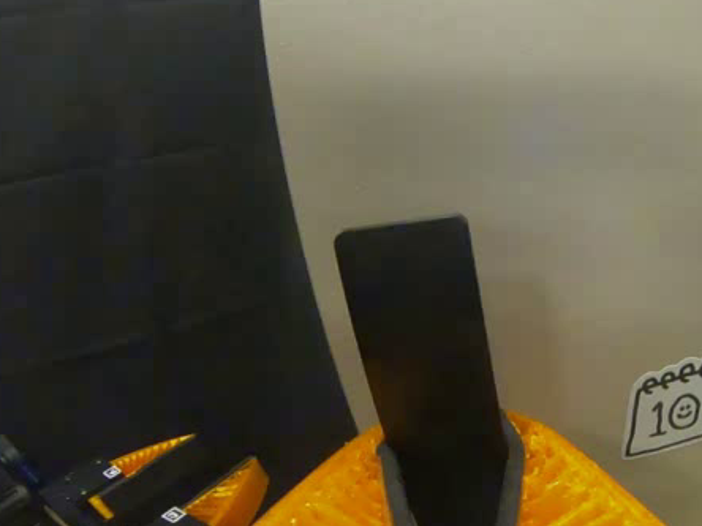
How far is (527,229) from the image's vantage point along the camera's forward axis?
12.9cm

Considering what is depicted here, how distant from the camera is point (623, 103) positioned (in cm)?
11.4

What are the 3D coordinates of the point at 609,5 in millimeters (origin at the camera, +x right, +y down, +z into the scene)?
(68, -80, 109)

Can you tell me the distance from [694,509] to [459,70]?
19.1 cm

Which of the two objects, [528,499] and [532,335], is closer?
[528,499]

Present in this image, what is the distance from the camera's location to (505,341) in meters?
0.139

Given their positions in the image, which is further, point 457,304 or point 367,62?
point 367,62

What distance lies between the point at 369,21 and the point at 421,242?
79 mm

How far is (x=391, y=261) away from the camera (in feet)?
0.348

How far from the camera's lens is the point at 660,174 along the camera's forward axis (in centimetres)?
11.5

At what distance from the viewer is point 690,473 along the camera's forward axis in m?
0.132

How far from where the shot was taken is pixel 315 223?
0.480ft

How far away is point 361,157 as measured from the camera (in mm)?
139

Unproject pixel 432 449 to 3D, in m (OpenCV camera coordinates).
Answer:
(0.017, 0.051, 0.114)

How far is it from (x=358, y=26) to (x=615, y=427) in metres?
0.160

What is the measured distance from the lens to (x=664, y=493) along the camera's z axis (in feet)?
0.448

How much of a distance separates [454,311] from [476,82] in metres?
0.071

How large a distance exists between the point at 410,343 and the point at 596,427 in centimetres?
7.8

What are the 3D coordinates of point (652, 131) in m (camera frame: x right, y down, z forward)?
(0.079, -0.039, 0.113)

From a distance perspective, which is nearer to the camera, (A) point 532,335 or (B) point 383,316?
(B) point 383,316

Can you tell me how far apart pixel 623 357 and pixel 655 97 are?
0.085m
